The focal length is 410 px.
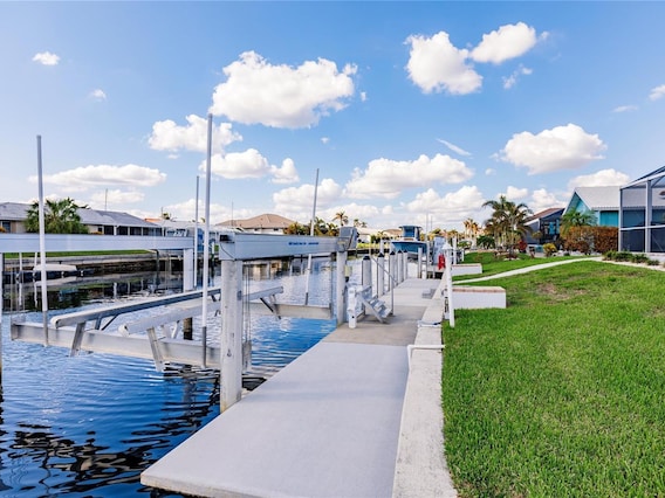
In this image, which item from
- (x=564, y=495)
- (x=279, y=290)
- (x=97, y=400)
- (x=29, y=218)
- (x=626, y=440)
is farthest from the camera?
(x=29, y=218)

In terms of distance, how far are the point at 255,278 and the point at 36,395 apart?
25.2 m

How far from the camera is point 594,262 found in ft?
53.7

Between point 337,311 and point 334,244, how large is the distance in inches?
71.0

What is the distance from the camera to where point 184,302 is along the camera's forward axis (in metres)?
11.5

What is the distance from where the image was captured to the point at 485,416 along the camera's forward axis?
4200mm

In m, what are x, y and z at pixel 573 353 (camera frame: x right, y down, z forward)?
(3.58, 1.56, 6.11)

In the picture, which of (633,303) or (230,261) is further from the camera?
(633,303)

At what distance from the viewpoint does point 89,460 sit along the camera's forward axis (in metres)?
5.88

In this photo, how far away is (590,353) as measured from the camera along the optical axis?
6.00 metres

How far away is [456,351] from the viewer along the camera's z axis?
677cm

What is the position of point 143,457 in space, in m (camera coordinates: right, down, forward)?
(-2.67, 2.95, 5.88)

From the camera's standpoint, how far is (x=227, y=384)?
19.6ft

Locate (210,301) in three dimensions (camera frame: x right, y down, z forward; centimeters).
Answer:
(-322, 138, 1096)

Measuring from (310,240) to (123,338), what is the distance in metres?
3.93

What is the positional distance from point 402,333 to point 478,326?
189cm

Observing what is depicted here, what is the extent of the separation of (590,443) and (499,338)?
12.9ft

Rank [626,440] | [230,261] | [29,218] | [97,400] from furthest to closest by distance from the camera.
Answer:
[29,218] → [97,400] → [230,261] → [626,440]

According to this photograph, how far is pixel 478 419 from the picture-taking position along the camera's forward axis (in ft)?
13.7

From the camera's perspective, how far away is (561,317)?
848 cm

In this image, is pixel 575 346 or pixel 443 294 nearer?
pixel 575 346

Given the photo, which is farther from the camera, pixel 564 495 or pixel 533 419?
pixel 533 419

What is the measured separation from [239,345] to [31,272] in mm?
32341
